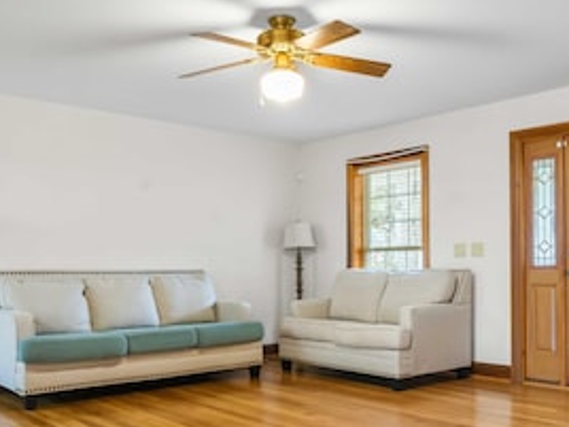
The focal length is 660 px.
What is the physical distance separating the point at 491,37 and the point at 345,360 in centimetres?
260

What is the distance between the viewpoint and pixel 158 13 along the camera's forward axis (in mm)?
3484

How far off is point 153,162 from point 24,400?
2546 millimetres

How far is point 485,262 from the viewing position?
5383 mm

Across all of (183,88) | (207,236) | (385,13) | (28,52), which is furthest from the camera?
(207,236)

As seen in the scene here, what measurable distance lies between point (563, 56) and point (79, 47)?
2.99m

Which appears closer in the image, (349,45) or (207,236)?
(349,45)

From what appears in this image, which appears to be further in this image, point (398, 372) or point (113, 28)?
point (398, 372)

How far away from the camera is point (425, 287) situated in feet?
17.7

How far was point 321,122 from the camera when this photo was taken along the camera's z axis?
241 inches

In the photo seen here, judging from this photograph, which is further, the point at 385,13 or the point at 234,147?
the point at 234,147

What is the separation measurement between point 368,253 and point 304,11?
353 centimetres

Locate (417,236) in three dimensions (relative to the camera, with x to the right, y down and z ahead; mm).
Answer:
(1234, 232, 6099)

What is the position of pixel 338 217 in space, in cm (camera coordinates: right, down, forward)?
(55, 6, 670)

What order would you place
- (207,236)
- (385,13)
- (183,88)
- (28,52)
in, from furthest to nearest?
(207,236) → (183,88) → (28,52) → (385,13)

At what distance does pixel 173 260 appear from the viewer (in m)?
6.07

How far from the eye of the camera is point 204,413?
4.04 metres

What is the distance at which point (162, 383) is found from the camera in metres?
5.05

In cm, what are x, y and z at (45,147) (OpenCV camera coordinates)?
(-193, -52, 537)

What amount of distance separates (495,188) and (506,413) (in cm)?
200

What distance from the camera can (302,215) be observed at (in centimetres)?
711

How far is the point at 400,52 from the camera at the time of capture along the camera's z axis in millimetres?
4103

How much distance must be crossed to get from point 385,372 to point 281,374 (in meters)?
1.12
